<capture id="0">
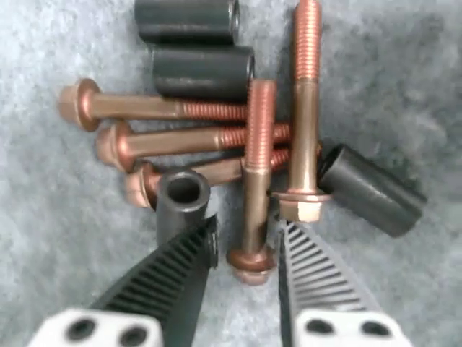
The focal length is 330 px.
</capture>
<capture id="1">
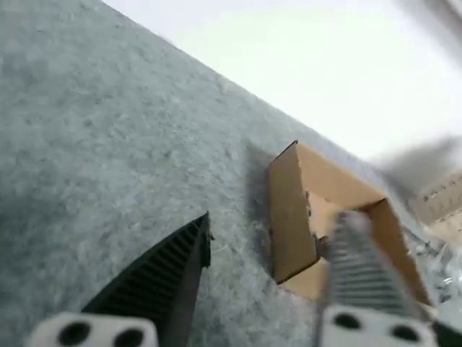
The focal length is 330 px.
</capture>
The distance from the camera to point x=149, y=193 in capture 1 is 23.6 cm.
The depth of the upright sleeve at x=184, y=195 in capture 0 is 11.6 cm.
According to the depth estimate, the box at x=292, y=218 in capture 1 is 27.8 cm from the camera.
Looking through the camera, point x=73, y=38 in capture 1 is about 28.3 cm away.
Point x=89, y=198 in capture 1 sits 20.4 cm from the camera.
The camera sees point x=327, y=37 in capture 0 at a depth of 11.5 cm.
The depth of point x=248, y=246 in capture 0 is 11.8 cm.
